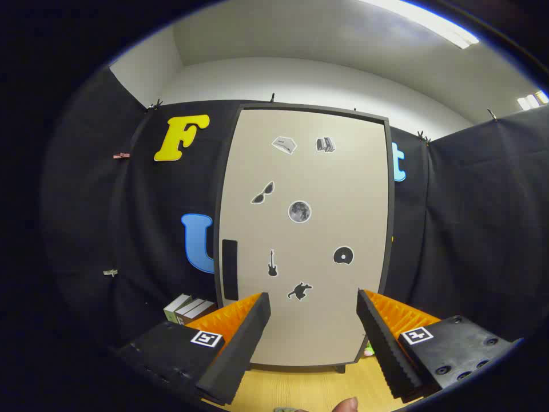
> Tell me the distance from the camera to the tall beige cabinet door at pixel column 303, row 234. Measure in inches.
14.7
> Work out how far point column 206, row 233 is from the tall beige cabinet door at pixel column 303, row 234. Measure in inches.
25.1
> point column 156, row 218 or point column 376, row 146 nearer to camera
point column 376, row 146
